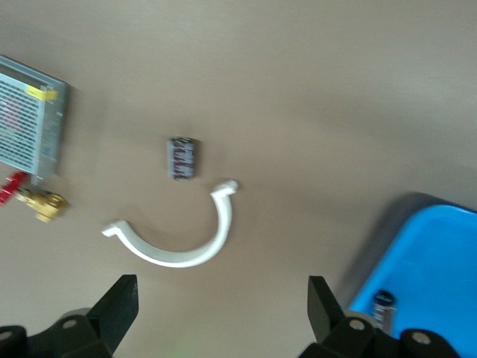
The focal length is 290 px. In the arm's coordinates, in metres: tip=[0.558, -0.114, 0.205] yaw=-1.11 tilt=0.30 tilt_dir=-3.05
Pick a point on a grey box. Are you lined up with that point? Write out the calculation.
Grey box: pixel (33, 97)
Where the gripper would land: (250, 170)
Gap right in the image ≈ -0.236 m
Gap up in the image ≈ 0.095 m
Image right, in the arm's axes = (cos(yaw), sin(yaw)) = (cos(-1.11), sin(-1.11)) = (0.445, -0.896)
Image up, in the arm's axes = (-sin(yaw), cos(yaw)) = (0.896, 0.445)
Move = gap right × image right + gap up × image up = -0.236 × (0.445, -0.896) + 0.095 × (0.896, 0.445) = (-0.020, 0.254) m
Target = tip + move = (0.558, -0.114) + (-0.020, 0.254) = (0.538, 0.140) m
Distance to move = √((-0.020)² + 0.254²) = 0.255 m
Lined up (within 0.02 m)? 0.255 ≥ 0.02, so no
